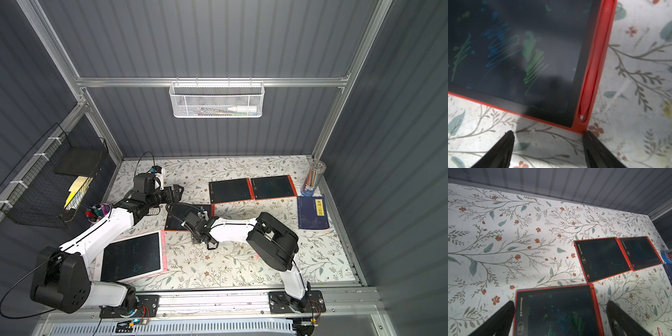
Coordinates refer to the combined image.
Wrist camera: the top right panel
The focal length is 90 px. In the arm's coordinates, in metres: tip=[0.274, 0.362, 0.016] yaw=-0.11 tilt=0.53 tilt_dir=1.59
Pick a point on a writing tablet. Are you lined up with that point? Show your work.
Writing tablet: pixel (512, 75)
Spot straight below the gripper: (550, 134)
Gap right in the picture ≈ -0.040 m
Gap up in the picture ≈ 0.057 m
Picture right, in the arm's axes = (cos(yaw), sin(yaw)) = (cos(-0.11), sin(-0.11)) = (0.994, -0.110)
Picture up, in the arm's axes = (-sin(yaw), cos(yaw)) = (0.110, 0.994)
Move = gap right × picture right + gap up × picture up = -0.040 × (0.994, -0.110) + 0.057 × (0.110, 0.994) = (-0.033, 0.061) m
Target = tip + move = (0.274, 0.362) + (-0.033, 0.061) = (0.241, 0.423) m
Distance to move = √((-0.033)² + 0.061²) = 0.069 m
Lined up (within 0.02 m)? 0.069 ≥ 0.02, so no
